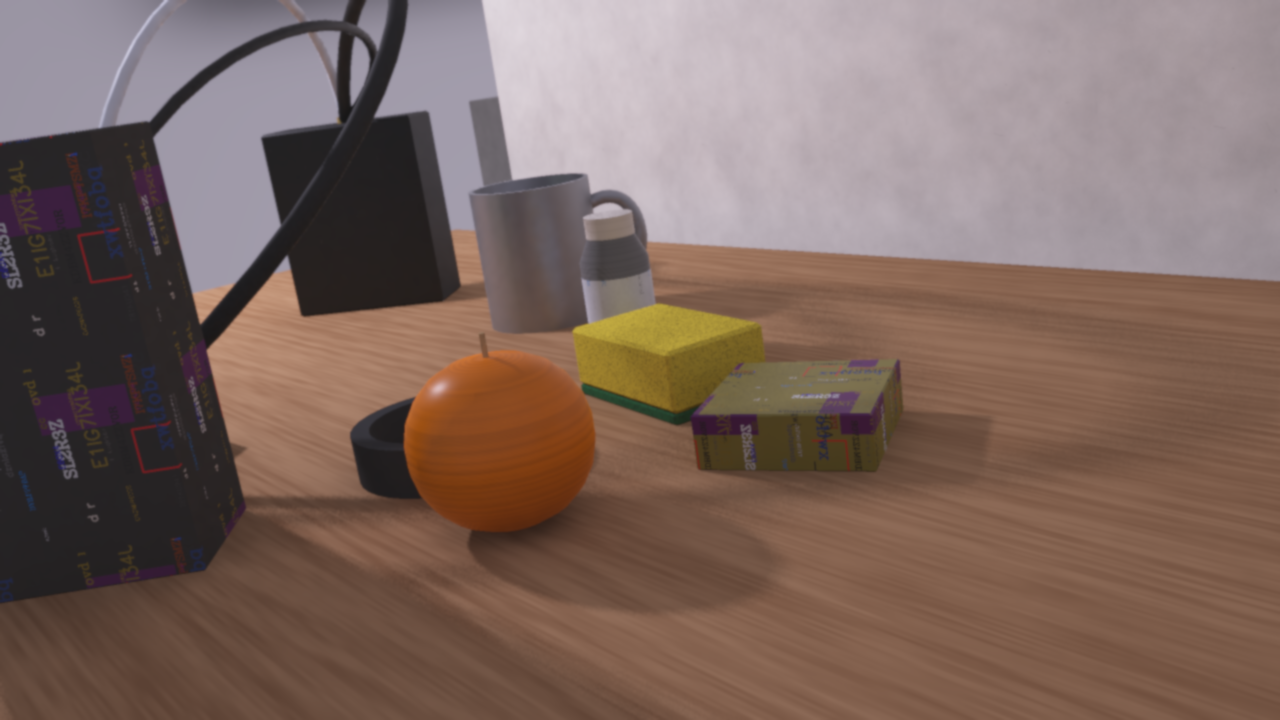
The distance between the lens and the sponge at (663, 358) is 22.1 in.
Ranking the mug at (538, 248) and the bottle at (614, 266) by depth, the farther comes out as the mug.
Looking through the camera, the box at (800, 416) is about 18.9 in away.
Pixel (880, 353) and pixel (846, 429) differ in depth, and the closer of them is pixel (846, 429).
In this image, the depth of pixel (690, 305) is roughly 32.2 in.
From where the picture was taken, pixel (681, 55) is about 44.9 in away.
